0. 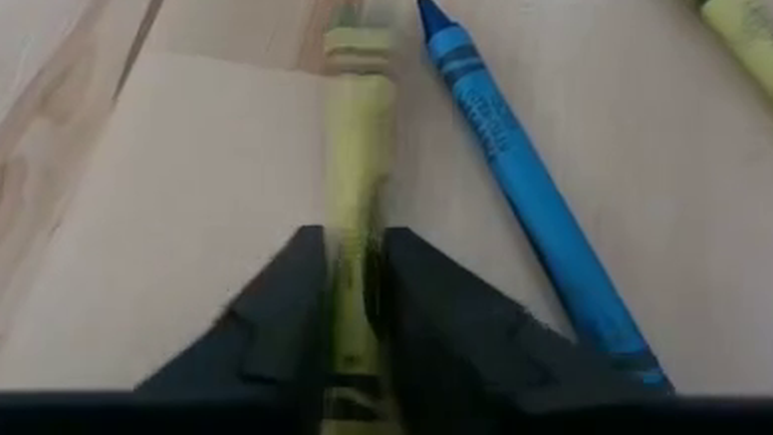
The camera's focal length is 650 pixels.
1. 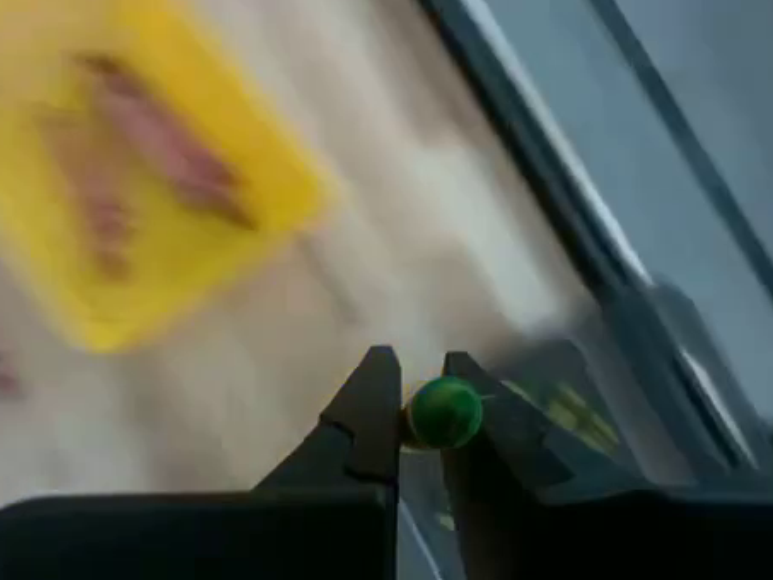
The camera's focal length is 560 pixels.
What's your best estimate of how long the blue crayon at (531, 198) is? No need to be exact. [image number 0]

close to 7 centimetres

